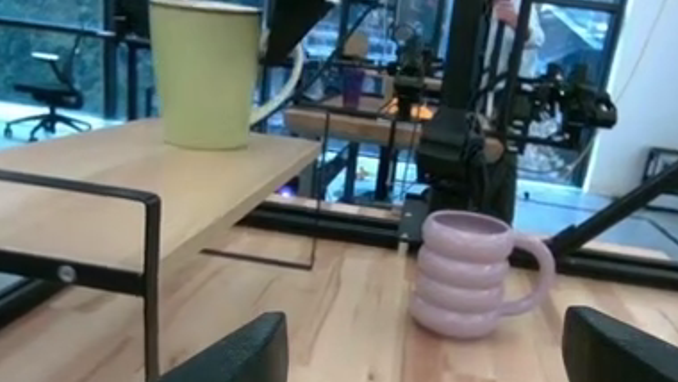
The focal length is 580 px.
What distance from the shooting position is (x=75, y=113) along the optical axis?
433.8 cm

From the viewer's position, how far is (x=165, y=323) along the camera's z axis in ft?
1.661

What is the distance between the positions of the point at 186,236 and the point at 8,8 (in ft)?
15.822

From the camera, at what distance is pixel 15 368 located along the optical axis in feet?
1.373

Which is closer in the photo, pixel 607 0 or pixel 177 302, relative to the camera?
pixel 177 302

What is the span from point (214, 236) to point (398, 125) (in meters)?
1.970

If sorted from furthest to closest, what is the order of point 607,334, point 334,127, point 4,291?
point 334,127, point 4,291, point 607,334

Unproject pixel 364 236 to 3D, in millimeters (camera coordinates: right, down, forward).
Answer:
(36, 63, 785)

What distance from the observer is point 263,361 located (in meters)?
0.088

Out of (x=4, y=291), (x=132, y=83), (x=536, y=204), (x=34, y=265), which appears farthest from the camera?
(x=132, y=83)

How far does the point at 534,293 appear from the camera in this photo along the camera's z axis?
22.19 inches

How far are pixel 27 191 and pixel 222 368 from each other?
0.305m

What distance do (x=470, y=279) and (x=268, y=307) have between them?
7.68 inches

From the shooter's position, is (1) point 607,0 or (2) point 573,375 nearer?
(2) point 573,375

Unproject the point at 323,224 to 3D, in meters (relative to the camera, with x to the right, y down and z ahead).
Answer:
(-0.020, 0.047, 0.802)

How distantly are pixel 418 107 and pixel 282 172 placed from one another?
212.3 cm

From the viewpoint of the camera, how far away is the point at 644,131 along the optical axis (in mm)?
4080

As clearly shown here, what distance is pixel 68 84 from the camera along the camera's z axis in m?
4.344

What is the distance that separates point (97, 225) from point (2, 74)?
480.7 centimetres

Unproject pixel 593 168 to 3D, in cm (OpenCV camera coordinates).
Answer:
(187.8, -16.4, 418.4)

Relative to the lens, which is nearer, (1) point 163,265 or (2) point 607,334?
(2) point 607,334

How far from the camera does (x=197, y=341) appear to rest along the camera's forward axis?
0.484 m

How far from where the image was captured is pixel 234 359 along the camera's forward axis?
3.23 inches
